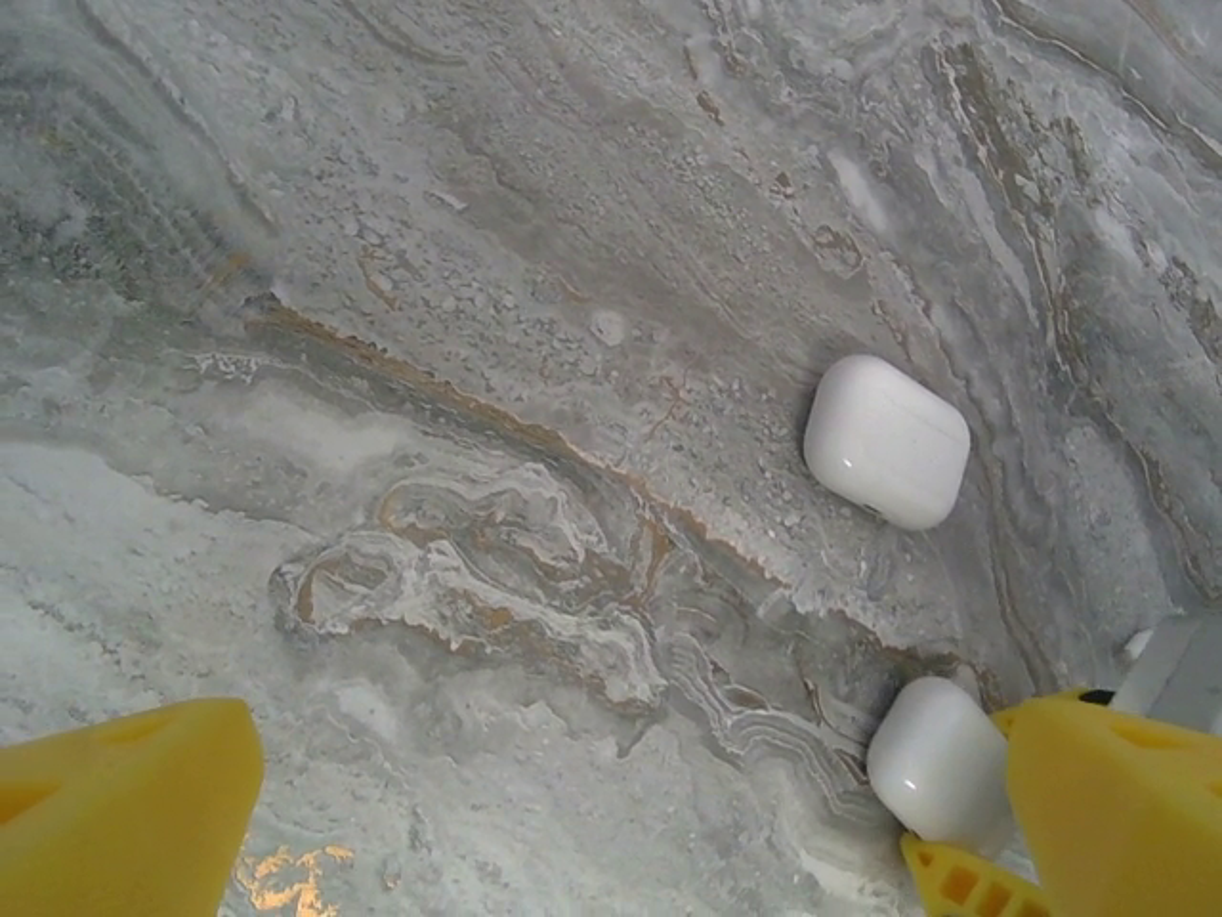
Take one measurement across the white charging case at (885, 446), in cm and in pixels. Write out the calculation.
Physical span ~ 4.3 cm
Edges: (855, 503), (919, 384)
Span in the image = sqrt((919 - 855)**2 + (503 - 384)**2) = 135 px
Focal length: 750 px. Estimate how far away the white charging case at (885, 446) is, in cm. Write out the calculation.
Distance from the camera = focal length * physical span / span in the image = 750 * 4.3 / 135 = 23.9 cm
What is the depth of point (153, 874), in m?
0.073
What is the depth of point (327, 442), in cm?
17.4
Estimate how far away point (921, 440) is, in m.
0.235
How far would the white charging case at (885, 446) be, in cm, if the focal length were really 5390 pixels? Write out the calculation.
Distance from the camera = focal length * physical span / span in the image = 5390 * 4.3 / 135 = 171.7 cm
